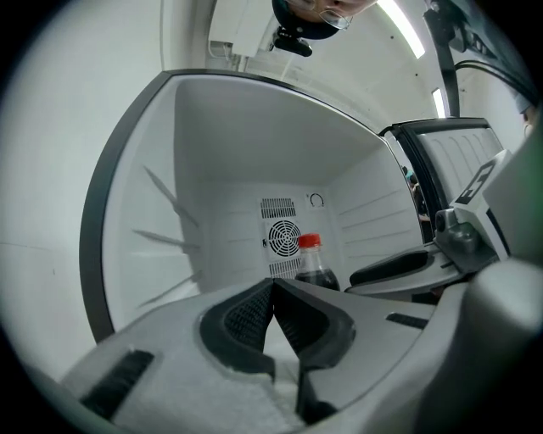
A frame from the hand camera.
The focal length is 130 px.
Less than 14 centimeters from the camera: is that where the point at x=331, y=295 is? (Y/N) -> Y
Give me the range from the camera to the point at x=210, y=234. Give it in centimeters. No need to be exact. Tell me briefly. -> Somewhere near 24 centimeters.
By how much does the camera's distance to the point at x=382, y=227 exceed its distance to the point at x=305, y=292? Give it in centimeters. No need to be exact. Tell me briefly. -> Around 15 centimeters deeper.
